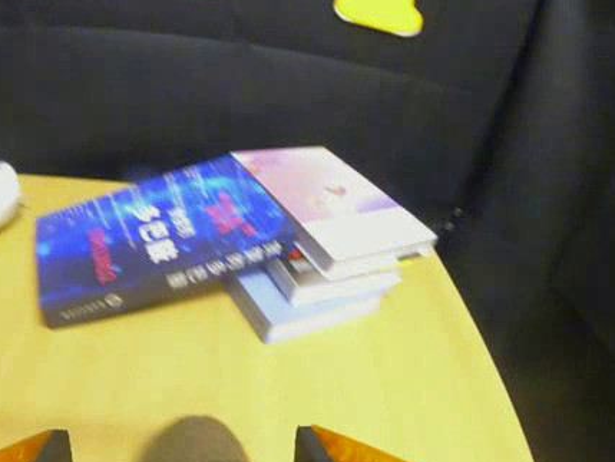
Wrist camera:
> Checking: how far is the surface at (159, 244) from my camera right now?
0.456 metres.
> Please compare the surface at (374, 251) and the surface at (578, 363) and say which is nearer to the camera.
The surface at (374, 251).
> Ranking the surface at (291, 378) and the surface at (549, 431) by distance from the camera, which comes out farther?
The surface at (549, 431).
